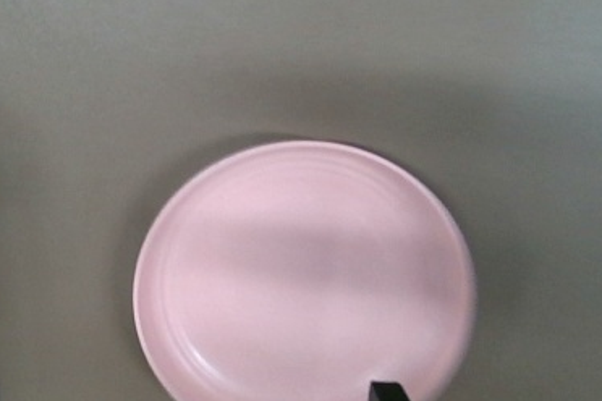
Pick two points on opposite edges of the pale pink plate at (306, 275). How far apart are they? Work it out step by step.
Physical size: about 20.1 cm
Edge pixels: (157, 376), (447, 213)
Apparent size = sqrt((447 - 157)^2 + (376 - 213)^2) = 333 px
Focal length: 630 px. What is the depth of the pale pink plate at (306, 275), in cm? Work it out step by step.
Depth = focal length * physical size / apparent size = 630 * 20.1 / 333 = 38.0 cm
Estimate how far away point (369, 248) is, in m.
0.380
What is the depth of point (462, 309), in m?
0.383
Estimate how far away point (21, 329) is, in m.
0.406
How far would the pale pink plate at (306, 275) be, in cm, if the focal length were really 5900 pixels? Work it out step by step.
Depth = focal length * physical size / apparent size = 5900 * 20.1 / 333 = 356.1 cm
